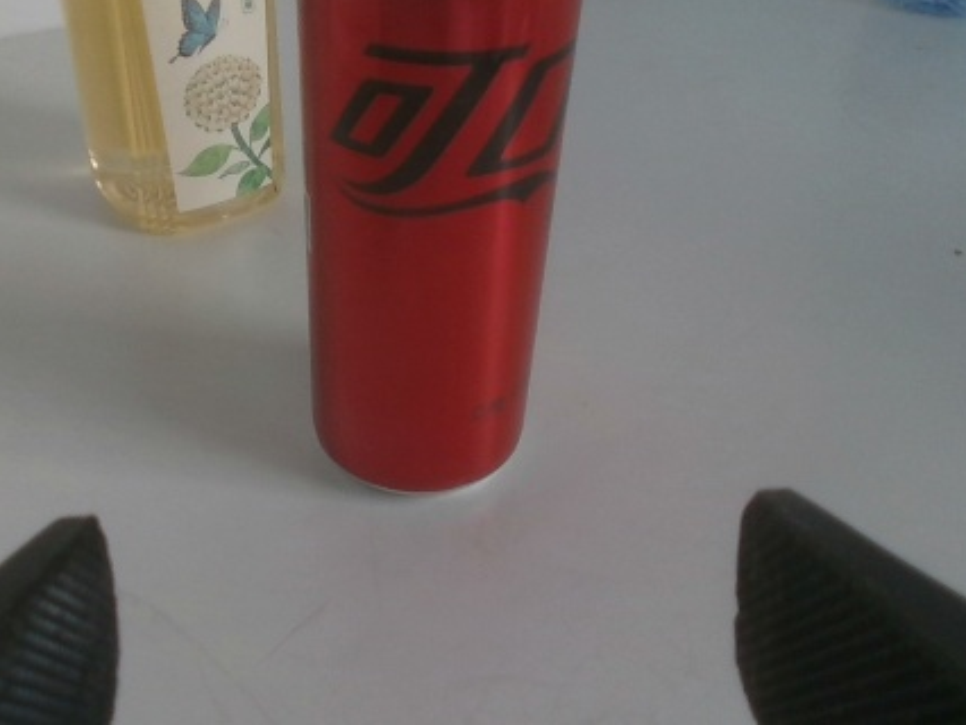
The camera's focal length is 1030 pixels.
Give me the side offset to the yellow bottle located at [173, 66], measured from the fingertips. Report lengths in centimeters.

Left by 7.2 centimeters

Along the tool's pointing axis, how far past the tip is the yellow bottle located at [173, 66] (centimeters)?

22.3 centimeters

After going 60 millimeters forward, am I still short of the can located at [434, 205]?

Yep

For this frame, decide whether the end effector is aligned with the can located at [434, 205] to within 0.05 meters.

Yep

